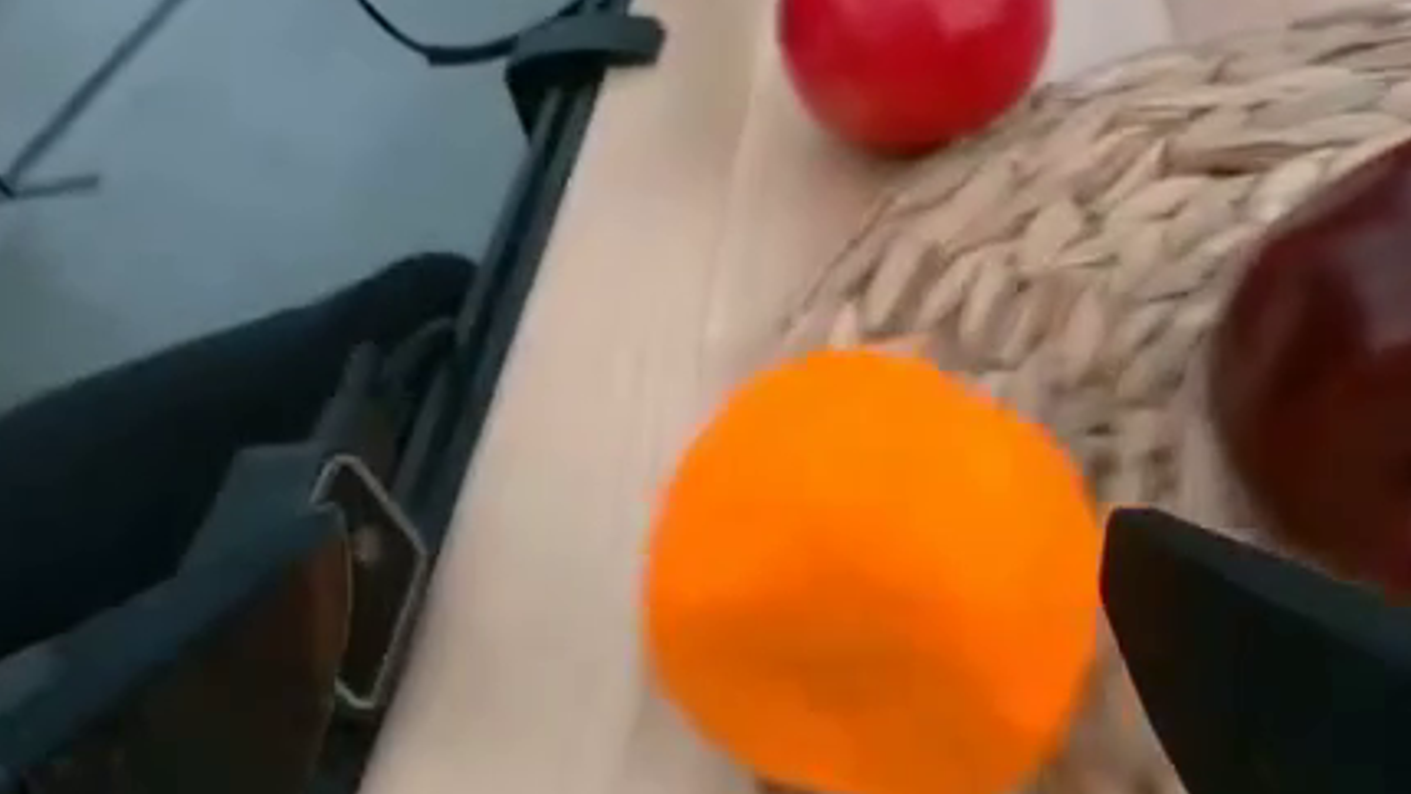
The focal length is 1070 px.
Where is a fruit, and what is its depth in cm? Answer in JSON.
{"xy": [881, 536], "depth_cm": 14.5}
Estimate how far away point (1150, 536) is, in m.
0.101
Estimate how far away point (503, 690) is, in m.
0.232
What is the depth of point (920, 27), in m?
0.290
